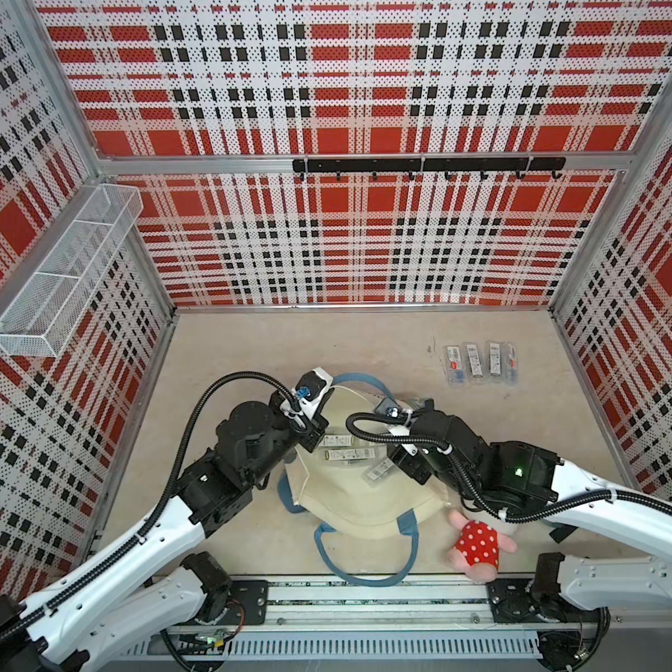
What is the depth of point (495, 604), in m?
0.742
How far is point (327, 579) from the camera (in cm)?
77.8
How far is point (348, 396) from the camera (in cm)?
70.1
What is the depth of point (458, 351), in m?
1.112
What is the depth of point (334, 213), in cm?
104.7
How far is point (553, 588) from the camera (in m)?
0.633
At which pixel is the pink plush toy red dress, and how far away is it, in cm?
(479, 549), 75.2 cm
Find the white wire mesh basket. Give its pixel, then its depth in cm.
(40, 321), 69.4 cm
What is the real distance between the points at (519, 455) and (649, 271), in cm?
67.8
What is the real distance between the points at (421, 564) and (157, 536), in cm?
50.1
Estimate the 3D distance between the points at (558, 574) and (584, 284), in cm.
80.7
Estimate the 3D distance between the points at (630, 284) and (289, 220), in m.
0.837
